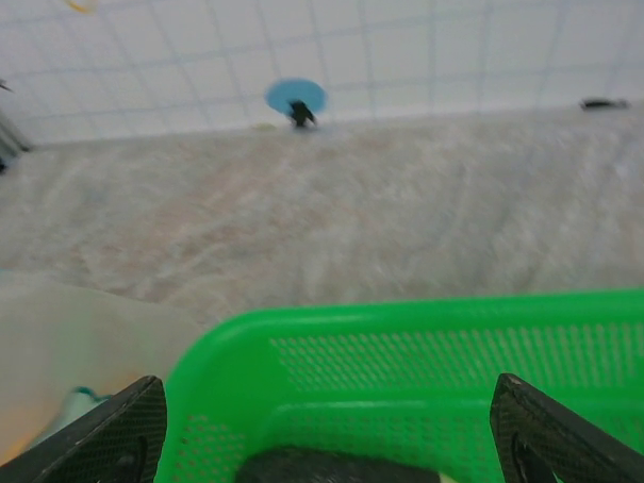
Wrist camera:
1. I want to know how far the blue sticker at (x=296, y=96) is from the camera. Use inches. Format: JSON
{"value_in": 23.4}
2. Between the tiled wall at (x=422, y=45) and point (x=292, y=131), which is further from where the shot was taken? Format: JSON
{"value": "point (x=292, y=131)"}
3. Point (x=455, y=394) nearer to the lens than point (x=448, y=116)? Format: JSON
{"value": true}
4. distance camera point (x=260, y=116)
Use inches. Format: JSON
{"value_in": 25.0}
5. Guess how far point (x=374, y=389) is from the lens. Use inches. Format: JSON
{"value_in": 12.7}
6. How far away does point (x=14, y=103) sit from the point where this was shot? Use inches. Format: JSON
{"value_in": 28.1}
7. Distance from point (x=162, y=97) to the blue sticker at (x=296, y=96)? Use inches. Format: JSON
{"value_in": 8.5}
